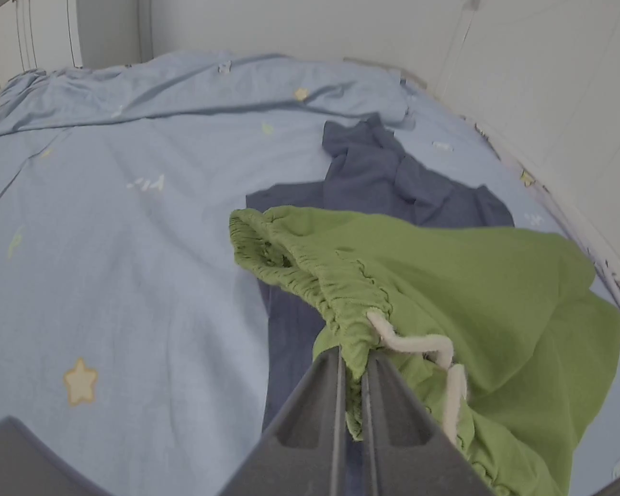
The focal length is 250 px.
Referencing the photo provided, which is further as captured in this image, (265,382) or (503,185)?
(503,185)

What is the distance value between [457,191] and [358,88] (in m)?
0.330

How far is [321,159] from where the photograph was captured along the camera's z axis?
1.192ft

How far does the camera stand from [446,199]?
31.2cm

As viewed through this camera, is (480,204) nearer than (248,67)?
Yes

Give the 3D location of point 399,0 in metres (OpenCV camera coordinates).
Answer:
(0.419, -1.293, 0.871)

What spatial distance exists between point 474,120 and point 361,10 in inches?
37.50

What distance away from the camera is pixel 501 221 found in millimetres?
288

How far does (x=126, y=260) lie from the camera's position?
21.7cm

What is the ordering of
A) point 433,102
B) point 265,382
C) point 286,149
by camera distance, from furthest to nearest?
point 433,102, point 286,149, point 265,382

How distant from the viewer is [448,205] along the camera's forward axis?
0.305 meters

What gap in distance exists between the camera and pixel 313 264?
117 millimetres

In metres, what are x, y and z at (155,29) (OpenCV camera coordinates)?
(-0.915, -1.160, 0.970)

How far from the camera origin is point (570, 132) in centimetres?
29.8

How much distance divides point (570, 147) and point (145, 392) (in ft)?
2.371

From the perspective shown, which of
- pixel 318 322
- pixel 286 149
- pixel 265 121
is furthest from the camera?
pixel 265 121

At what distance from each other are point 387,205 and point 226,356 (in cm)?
23.0

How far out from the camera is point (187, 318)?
0.628 feet

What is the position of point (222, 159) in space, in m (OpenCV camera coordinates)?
(-0.128, -0.124, 0.338)

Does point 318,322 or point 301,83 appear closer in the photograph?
point 318,322

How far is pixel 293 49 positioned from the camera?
111.0cm

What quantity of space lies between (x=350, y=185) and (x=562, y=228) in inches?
17.13

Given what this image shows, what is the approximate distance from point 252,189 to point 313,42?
128.8 cm
